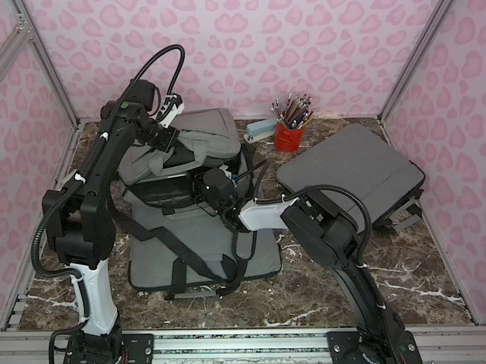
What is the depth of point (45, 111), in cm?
109.8
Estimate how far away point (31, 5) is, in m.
0.932
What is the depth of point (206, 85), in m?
1.166
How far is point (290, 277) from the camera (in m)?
0.859
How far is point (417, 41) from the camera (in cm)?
102.5
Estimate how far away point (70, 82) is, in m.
1.142
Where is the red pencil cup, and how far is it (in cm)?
(286, 139), 107.4 cm
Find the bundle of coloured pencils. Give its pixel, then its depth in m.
(298, 112), 1.045 m
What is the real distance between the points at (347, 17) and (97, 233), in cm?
91.2
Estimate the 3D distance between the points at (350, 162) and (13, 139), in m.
1.025
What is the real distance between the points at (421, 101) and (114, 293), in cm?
110.5
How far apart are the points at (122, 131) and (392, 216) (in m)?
0.820
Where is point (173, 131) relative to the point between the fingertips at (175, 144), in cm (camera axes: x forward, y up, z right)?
-10.6, 3.0, 0.6
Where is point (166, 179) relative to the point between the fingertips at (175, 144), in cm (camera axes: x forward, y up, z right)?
7.3, -10.7, -3.6
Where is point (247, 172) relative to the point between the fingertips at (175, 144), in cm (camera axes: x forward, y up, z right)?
3.5, -8.2, 20.5
